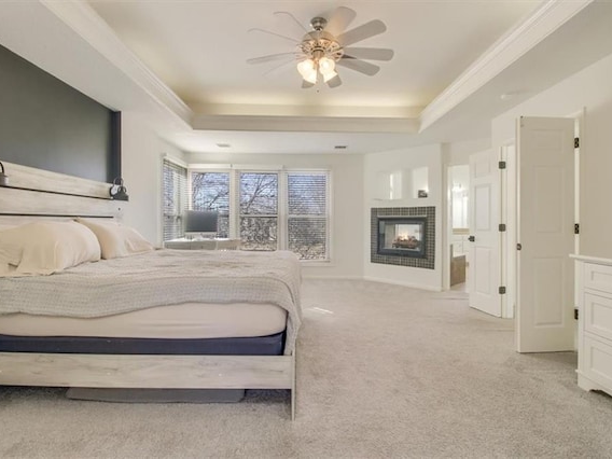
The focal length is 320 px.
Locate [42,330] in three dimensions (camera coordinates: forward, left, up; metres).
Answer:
(1.79, 1.50, -0.57)

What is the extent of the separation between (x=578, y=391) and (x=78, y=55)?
4296mm

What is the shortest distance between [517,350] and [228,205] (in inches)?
194

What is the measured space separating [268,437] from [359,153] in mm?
5168

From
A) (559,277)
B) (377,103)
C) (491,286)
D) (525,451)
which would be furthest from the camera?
(377,103)

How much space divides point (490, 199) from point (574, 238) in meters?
1.19

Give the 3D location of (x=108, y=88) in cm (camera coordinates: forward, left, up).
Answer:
(309, 194, 138)

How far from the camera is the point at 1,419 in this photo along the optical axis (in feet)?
5.59

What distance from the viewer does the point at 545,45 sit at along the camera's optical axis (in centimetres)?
234

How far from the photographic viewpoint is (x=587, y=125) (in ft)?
8.77

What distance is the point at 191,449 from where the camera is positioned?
4.94 feet

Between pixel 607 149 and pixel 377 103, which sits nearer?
pixel 607 149

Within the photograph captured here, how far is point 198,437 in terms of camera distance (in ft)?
5.21

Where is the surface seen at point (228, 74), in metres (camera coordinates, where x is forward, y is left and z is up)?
(3.66, 0.90, 1.80)

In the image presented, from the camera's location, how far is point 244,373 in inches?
68.7

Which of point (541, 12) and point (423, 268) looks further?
point (423, 268)

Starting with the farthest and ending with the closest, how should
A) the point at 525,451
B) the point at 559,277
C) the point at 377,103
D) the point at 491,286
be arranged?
the point at 377,103
the point at 491,286
the point at 559,277
the point at 525,451

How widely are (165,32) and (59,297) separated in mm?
2368

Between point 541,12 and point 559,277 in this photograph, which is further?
point 559,277

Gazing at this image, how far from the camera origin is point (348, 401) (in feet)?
6.27

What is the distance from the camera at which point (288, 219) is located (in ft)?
20.2

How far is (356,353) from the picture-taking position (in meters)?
2.60

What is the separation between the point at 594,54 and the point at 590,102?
39 cm
